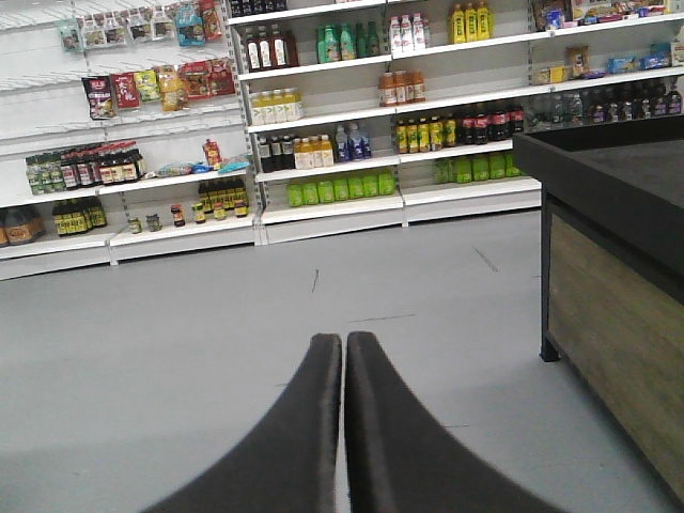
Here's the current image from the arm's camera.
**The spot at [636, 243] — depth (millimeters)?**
961 mm

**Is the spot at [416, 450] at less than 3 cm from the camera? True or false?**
false

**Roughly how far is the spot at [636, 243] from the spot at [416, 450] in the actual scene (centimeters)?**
102.3 cm

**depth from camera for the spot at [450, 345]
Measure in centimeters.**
191.8 cm

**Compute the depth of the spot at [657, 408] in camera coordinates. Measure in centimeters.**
109.7 cm

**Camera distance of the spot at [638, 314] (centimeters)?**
109.5 cm

